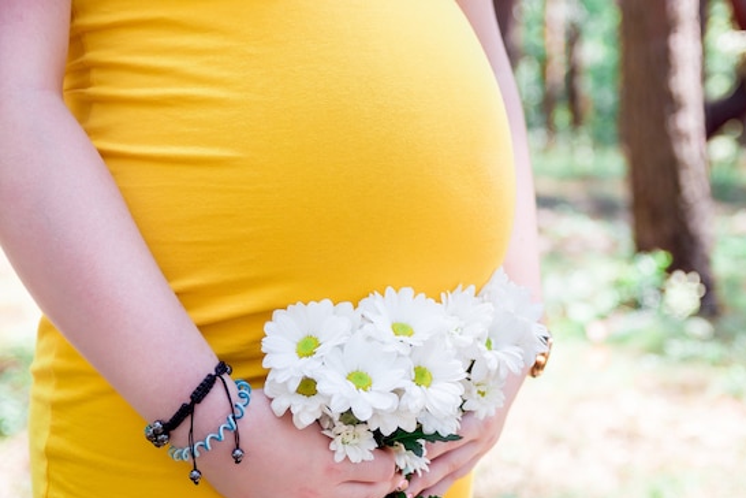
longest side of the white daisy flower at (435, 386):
5.4 cm
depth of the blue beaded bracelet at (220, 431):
79.3 cm
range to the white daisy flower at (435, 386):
83.0 cm
